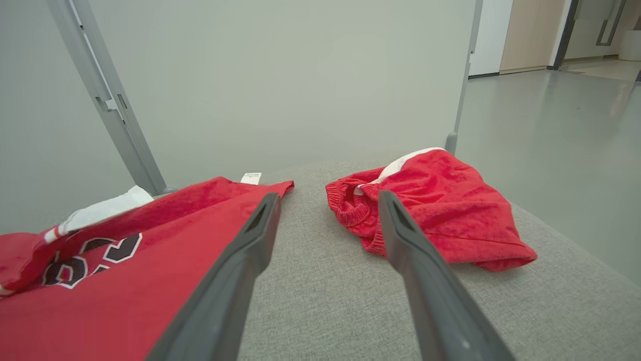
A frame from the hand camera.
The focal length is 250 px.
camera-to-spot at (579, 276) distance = 21.8 cm
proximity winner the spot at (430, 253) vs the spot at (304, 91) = the spot at (430, 253)
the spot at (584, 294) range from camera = 20.3 cm
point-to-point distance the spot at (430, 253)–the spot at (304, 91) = 65.7 cm
